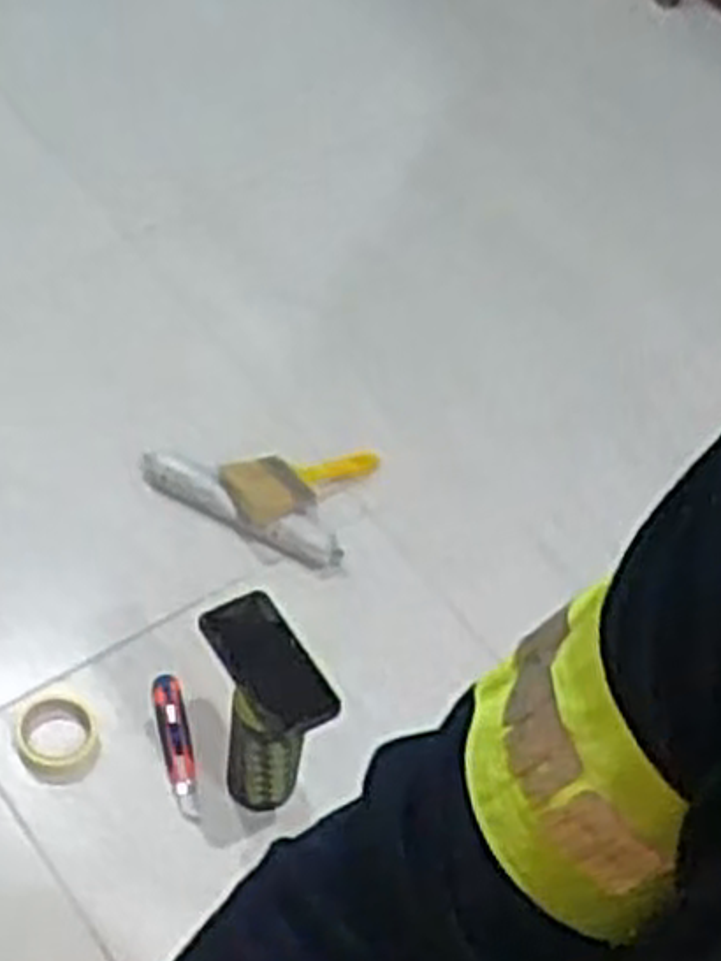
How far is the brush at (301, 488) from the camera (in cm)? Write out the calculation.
Edge pixels: (219, 485), (379, 463)
Physical size parallel to the image plane ≈ 21.3 cm
Size in pixels = √((379 - 219)² + (485 - 463)²) = 162 px
Focal length ≈ 1380 px
Depth = focal length · physical size / size in pixels = 1380 · 21.3 / 162 = 181.4 cm
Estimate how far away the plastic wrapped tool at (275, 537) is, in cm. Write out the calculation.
Edge pixels: (140, 463), (342, 559)
Physical size parallel to the image plane ≈ 29.0 cm
Size in pixels = √((342 - 140)² + (559 - 463)²) = 224 px
Depth = focal length · physical size / size in pixels = 1380 · 29.0 / 224 = 178.7 cm
